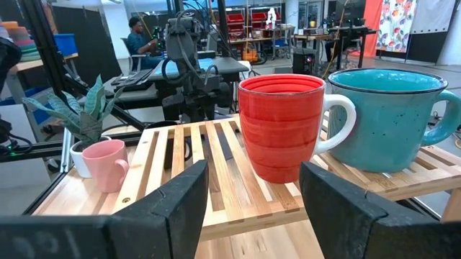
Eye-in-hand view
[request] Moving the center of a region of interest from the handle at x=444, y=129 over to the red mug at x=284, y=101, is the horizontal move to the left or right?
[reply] left
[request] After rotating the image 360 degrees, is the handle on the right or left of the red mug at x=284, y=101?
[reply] right
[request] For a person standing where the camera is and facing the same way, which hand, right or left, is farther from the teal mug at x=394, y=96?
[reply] left
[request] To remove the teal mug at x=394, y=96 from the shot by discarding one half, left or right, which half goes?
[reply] right
